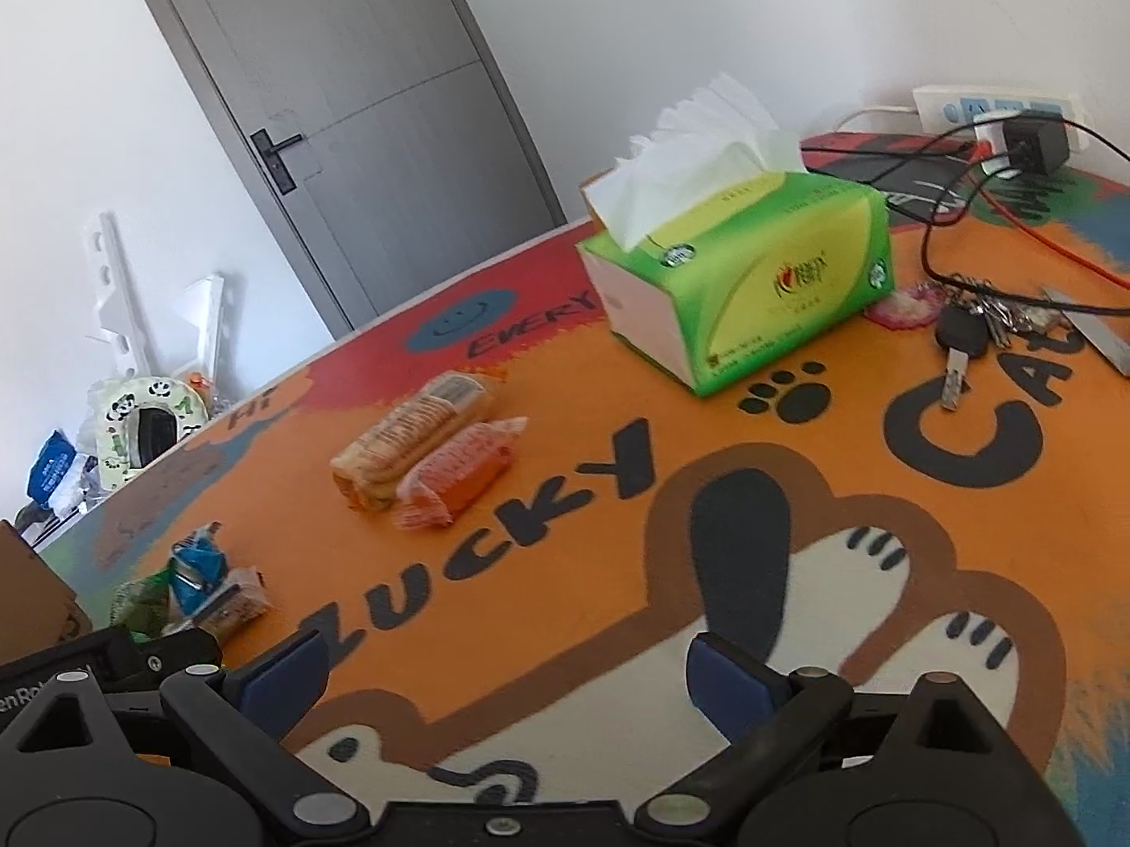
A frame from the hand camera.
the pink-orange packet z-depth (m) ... 0.257
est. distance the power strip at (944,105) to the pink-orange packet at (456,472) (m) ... 0.567
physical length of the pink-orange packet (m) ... 0.069
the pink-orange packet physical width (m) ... 0.027
